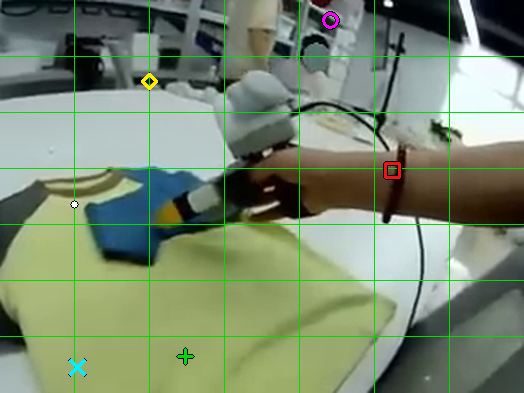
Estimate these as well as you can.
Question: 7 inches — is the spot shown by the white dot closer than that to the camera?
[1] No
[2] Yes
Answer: 1

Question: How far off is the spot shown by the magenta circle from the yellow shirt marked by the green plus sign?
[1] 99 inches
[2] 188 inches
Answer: 2

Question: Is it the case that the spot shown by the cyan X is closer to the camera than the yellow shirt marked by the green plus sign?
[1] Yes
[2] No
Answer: 1

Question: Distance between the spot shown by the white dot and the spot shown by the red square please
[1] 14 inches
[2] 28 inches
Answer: 1

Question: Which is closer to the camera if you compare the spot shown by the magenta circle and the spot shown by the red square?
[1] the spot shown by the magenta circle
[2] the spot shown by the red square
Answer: 2

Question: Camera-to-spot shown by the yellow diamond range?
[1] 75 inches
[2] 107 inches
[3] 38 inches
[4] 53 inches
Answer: 2

